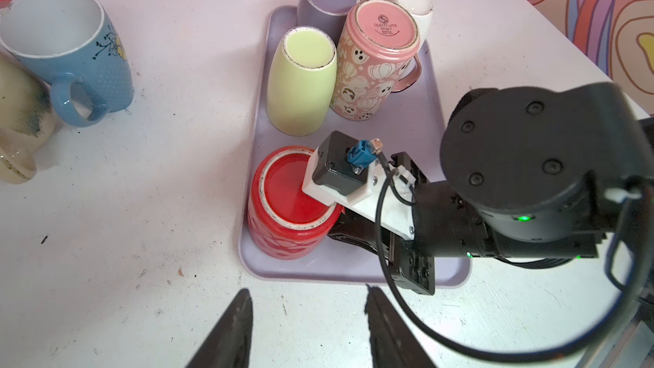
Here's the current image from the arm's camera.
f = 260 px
**In the camera image, which side of the blue floral mug @ (54, 28), right or left, is the one farther from the gripper?**
left

**Fill the blank with left or right so the sentence is correct for the camera view: 'The gripper is not to the ___ of the pink patterned mug @ (380, 39).'**
right

**If an object at the centre and the blue floral mug @ (54, 28) were listed from right to left, would the blue floral mug @ (54, 28) be listed after or before the centre object?**
after

**Suppose the frame gets spun around a half turn. Would the pink patterned mug @ (380, 39) then be to the right or left of the cream mug @ (2, 106)?**
left

**If the pale green mug @ (304, 64) had been mistakenly moved to exactly where the cream mug @ (2, 106) is, which way would it need to go back in the image, right or left?**
right

